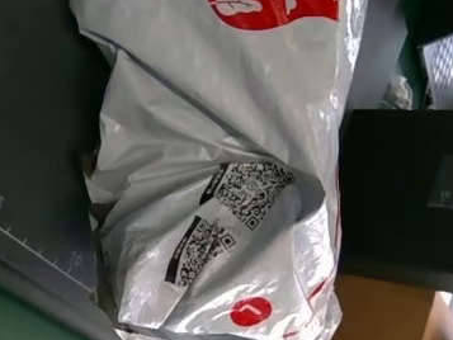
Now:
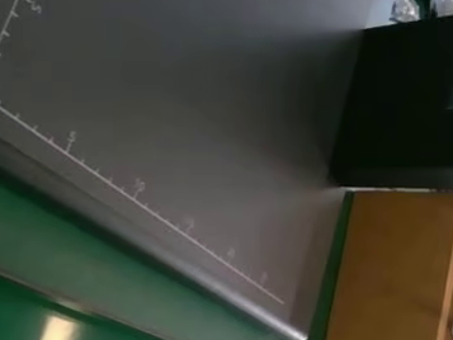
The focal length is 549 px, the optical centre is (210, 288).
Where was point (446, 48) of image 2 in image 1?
[434, 143]
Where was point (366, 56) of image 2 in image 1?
[351, 138]
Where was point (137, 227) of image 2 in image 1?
[68, 305]
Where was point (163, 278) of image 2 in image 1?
out of view
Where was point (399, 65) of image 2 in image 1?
[385, 152]
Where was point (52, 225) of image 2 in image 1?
out of view
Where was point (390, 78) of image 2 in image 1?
[374, 163]
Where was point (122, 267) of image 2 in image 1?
out of view
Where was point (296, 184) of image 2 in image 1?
hidden
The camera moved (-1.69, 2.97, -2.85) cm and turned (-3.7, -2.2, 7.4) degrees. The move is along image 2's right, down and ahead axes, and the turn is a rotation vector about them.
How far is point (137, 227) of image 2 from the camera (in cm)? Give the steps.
Same point in image 1: (68, 305)
Lens distortion: small
Corrected for the turn = (68, 305) rotated by (3.7, 2.2, -7.4) degrees = (91, 286)
Disparity in y = 286 - 227 = 59 px
Pixels from centre = 286 - 288 = -2 px
Depth = (focal length * move down - pixels from centre * move ahead) / disparity = (549 * 2.97 - (-2) * (-2.85)) / 59 = (1630.53 - 5.7) / 59 = 1624.83 / 59 = 27.5 cm
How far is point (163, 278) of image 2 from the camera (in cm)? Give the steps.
Same point in image 1: out of view, so can't triangulate
Estimated depth ≈ 32.9 cm
